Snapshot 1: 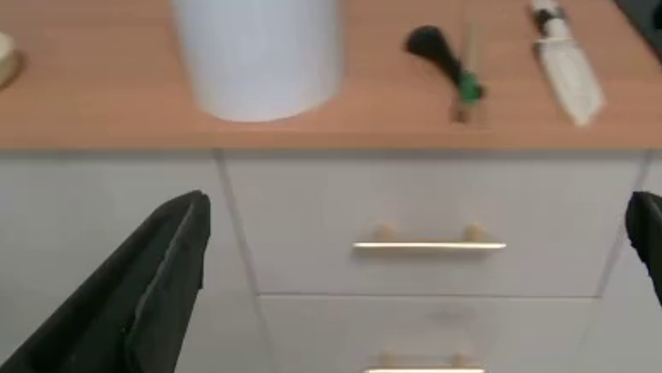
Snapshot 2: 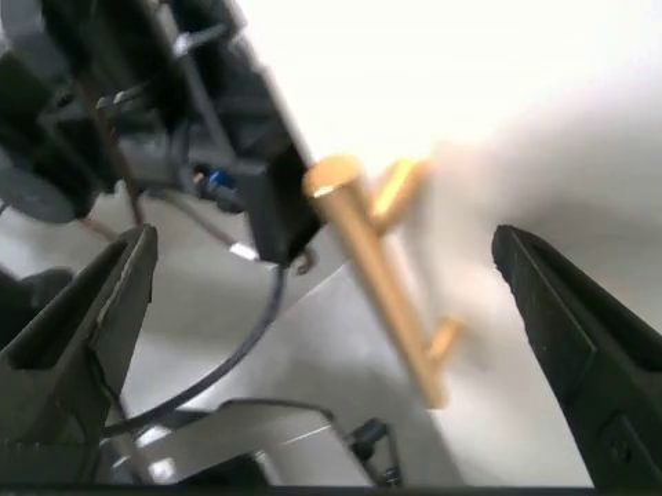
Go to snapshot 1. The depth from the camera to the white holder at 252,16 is 429 millimetres.
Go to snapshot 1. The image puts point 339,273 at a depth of 599 millimetres.
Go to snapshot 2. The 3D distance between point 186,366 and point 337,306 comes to 323 millimetres.
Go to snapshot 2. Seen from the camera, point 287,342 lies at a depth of 921 millimetres.
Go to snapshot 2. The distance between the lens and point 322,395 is 829 millimetres.
